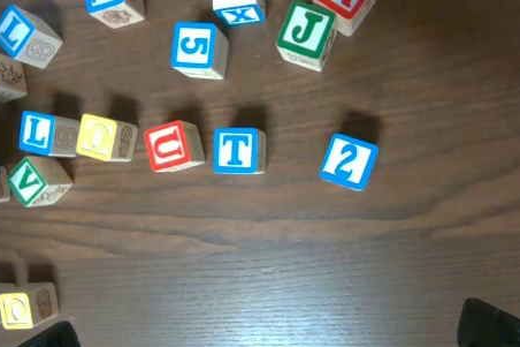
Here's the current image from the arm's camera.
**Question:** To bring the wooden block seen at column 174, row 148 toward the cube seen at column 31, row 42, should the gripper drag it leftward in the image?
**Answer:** Yes.

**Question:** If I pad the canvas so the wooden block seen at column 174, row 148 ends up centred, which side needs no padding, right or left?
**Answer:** Right.

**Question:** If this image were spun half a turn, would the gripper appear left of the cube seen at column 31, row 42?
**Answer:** Yes.

